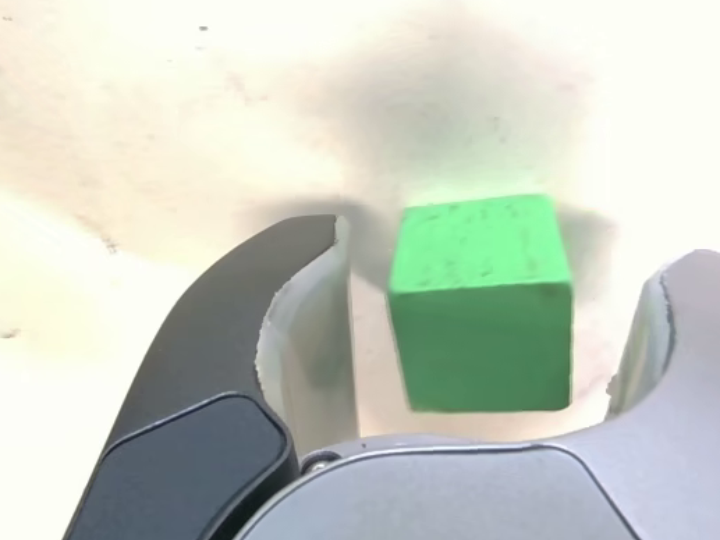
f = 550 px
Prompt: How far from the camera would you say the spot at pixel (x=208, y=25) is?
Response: About 13.5 cm.

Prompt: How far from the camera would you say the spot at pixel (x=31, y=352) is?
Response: About 22.1 cm.

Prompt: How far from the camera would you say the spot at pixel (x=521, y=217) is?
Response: About 13.6 cm.

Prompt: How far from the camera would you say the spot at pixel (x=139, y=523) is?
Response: About 6.0 cm.

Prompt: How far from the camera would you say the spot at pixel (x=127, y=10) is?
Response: About 13.6 cm.

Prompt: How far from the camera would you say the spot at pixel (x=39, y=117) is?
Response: About 15.7 cm.

